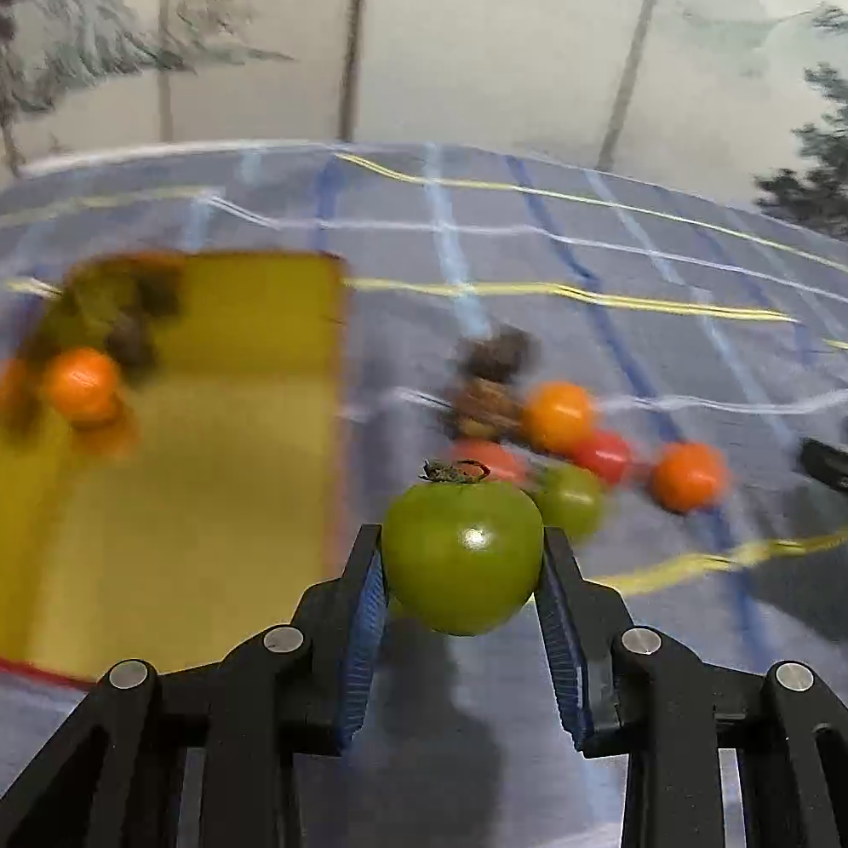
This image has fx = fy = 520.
(1) Determine whether the green tomato is narrower than 1 inch. (yes/no)
Solution: No.
(2) Please estimate how far the small orange fruit @ (81, 382) lies from the red toffee tin @ (143, 476).
Solution: 2.3 inches.
(3) which one is more distant the green tomato or the small orange fruit
Solution: The small orange fruit.
(4) Range to the red toffee tin?
Solution: 8.5 inches.
